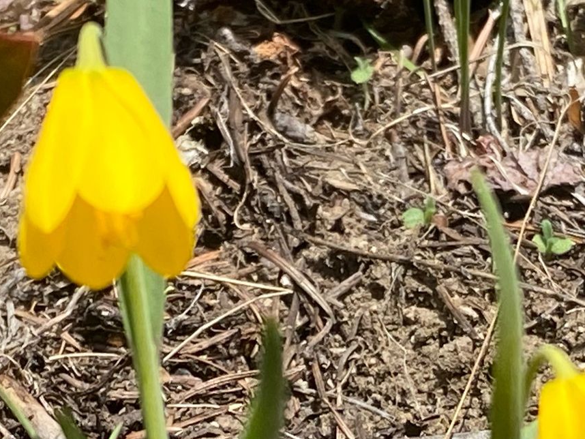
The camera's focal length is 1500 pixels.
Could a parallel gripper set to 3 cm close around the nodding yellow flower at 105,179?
Yes.
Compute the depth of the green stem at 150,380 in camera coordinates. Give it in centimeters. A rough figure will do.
About 16 cm from the camera.
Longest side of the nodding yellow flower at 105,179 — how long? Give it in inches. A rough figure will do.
Somewhere around 1 in.
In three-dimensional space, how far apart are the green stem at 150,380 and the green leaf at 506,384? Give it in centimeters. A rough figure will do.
Close to 4 cm.
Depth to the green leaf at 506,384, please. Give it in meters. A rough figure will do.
That's 0.13 m.
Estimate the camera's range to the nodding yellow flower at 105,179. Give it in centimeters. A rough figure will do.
Maybe 15 cm.
